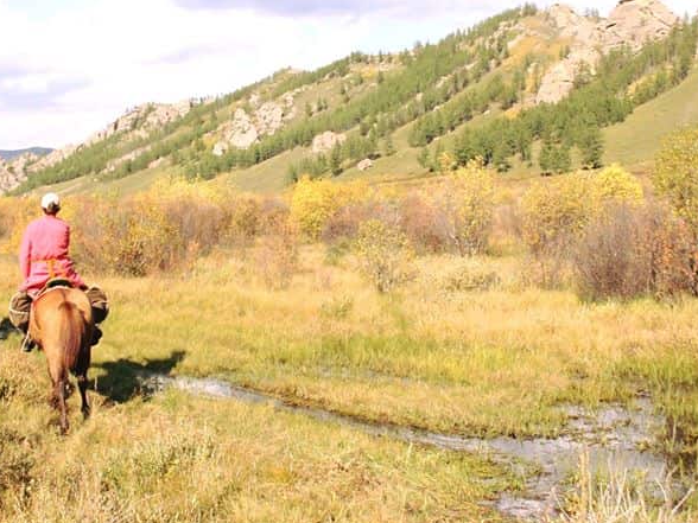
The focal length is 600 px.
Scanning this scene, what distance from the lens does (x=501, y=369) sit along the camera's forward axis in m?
13.2

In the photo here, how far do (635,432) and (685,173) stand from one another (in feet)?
48.3

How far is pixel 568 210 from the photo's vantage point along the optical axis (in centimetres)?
2886

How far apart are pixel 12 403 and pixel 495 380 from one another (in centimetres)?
886

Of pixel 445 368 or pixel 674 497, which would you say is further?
pixel 445 368

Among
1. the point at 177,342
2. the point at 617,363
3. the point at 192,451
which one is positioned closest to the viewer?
the point at 192,451

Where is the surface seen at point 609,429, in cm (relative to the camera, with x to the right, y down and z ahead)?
(418, 270, 1024)

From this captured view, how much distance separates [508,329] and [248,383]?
274 inches

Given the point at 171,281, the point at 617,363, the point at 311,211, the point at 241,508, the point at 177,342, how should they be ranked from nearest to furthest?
the point at 241,508 < the point at 617,363 < the point at 177,342 < the point at 171,281 < the point at 311,211

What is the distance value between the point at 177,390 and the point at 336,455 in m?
4.67

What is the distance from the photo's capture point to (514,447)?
375 inches

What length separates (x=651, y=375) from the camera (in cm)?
1294

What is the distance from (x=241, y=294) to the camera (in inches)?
808

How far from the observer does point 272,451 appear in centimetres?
811

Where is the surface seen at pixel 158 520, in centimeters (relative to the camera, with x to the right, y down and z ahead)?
(-157, 211, 499)

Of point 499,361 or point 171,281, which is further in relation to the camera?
point 171,281

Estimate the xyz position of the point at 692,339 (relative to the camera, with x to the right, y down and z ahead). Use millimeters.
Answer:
(7544, 1700, 13961)

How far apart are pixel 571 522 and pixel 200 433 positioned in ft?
17.3

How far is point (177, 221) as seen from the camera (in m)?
32.8

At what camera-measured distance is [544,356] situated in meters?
13.9

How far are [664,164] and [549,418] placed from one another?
15458 mm

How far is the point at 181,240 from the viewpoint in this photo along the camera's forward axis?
28111 mm

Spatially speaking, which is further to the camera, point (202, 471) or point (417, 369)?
point (417, 369)
